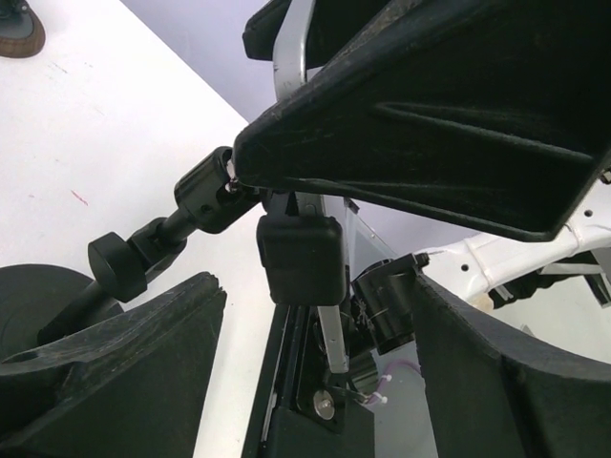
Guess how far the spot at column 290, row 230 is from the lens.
0.120 m
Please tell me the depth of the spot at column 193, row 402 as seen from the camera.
0.121 m
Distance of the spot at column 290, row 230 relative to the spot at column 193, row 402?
0.057 m
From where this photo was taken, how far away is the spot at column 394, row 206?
0.105 m
